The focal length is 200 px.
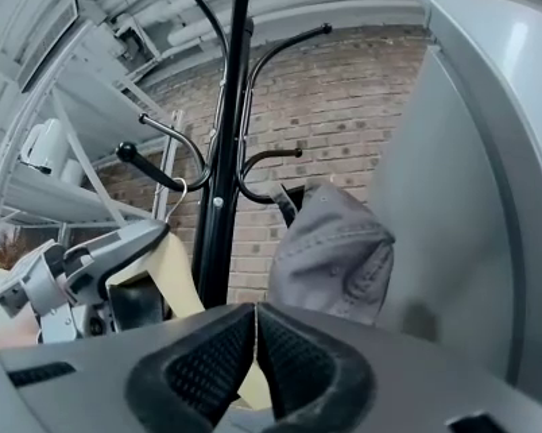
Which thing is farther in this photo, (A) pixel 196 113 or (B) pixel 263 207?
(A) pixel 196 113

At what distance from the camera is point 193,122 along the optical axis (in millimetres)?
1017

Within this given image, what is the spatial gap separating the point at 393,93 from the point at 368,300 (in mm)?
964

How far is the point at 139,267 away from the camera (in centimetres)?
17.5

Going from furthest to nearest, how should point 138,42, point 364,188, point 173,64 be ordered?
1. point 173,64
2. point 138,42
3. point 364,188

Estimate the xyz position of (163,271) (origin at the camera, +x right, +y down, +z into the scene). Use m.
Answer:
(-0.100, 0.053, 0.174)

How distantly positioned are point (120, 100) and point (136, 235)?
33.40 inches

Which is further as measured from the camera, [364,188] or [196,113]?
[196,113]

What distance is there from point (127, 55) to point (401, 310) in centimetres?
197.1

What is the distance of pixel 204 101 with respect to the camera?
3.400ft

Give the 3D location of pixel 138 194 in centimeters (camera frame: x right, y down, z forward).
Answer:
(-74.4, -11.7, 100.4)

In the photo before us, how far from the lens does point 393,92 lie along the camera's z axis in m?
0.753

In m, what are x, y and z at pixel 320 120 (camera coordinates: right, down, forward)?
(0.215, -0.405, 0.810)

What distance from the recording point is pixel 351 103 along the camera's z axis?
31.18 inches

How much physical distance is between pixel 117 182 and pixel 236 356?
1.409m

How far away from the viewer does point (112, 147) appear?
0.998 meters

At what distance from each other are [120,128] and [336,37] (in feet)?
4.227

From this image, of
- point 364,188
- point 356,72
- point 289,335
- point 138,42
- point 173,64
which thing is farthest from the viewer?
point 173,64

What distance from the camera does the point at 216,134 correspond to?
9.70 inches

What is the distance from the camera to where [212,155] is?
0.812 feet

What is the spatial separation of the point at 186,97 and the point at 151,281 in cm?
129.0

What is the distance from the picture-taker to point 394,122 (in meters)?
0.727

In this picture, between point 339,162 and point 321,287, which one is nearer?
point 321,287
